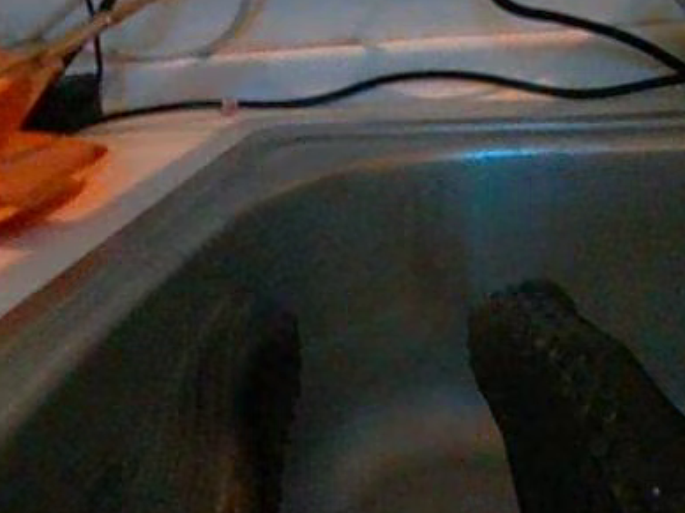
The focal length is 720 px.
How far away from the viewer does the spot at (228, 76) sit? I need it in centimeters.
46.5 centimeters

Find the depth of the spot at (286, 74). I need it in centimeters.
45.6 centimeters

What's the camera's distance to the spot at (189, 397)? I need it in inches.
2.9 inches

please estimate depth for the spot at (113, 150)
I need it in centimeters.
41.1 centimeters

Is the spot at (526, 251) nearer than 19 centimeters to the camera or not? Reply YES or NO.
NO

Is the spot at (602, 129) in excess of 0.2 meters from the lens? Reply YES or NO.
YES

